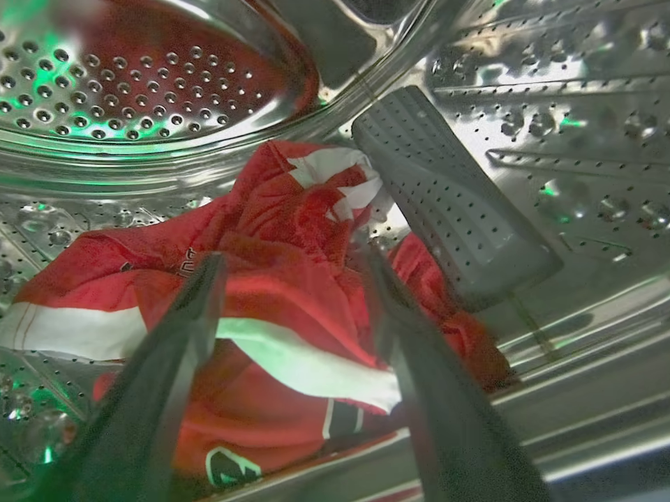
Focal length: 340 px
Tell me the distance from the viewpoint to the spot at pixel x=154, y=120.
About 304 mm

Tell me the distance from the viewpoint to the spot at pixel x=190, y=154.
About 312 mm

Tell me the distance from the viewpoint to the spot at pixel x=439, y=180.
About 242 mm

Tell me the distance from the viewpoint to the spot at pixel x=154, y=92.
About 287 mm

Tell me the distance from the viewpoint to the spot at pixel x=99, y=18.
About 228 mm

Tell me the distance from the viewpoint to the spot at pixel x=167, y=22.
About 246 mm

